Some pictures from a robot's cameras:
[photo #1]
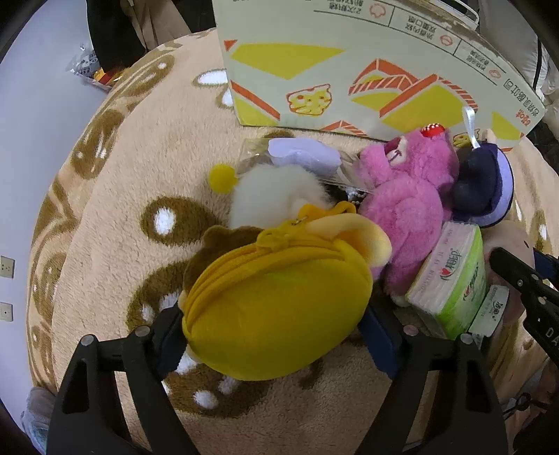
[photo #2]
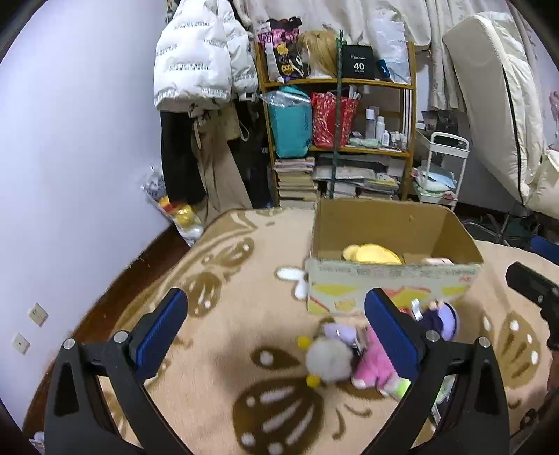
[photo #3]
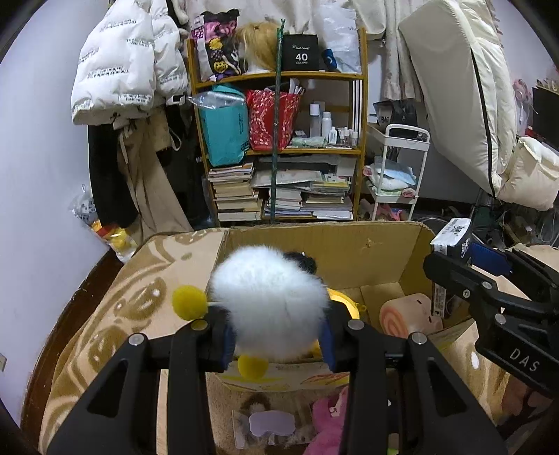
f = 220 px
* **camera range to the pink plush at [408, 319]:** 0.18 m
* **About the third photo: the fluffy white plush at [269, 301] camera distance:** 0.08 m
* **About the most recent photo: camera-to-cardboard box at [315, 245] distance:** 0.24 m
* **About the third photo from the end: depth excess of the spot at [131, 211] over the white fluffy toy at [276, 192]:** 0.04 m
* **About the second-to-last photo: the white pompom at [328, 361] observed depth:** 0.20 m
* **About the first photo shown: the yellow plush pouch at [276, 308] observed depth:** 0.07 m
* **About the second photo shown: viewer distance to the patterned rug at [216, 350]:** 0.26 m
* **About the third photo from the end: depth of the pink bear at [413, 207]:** 0.09 m
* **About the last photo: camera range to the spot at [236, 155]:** 0.83 m
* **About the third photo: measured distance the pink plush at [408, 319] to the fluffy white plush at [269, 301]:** 0.18 m
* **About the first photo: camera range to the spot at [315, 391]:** 0.11 m
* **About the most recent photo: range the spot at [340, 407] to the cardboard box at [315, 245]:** 0.18 m
